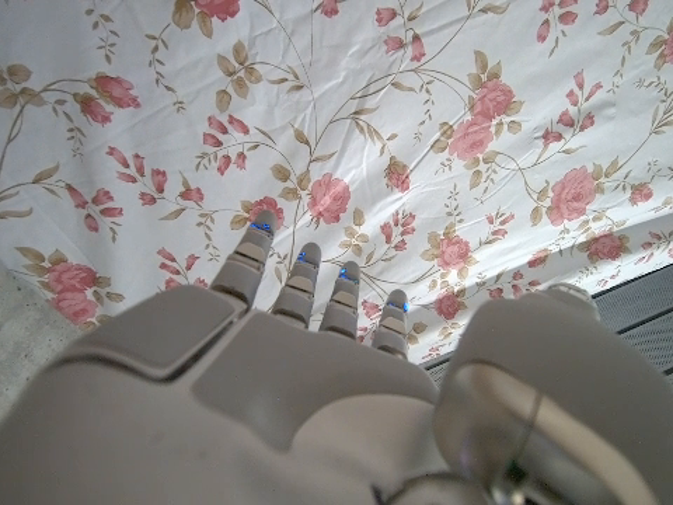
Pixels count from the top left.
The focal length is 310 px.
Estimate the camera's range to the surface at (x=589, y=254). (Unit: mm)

551mm

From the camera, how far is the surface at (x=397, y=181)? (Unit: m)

0.432m

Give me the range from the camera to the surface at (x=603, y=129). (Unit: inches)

17.3in

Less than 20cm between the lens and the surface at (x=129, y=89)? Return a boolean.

false

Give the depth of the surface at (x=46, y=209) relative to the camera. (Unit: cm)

38.7cm

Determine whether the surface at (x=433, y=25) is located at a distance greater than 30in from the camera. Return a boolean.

false

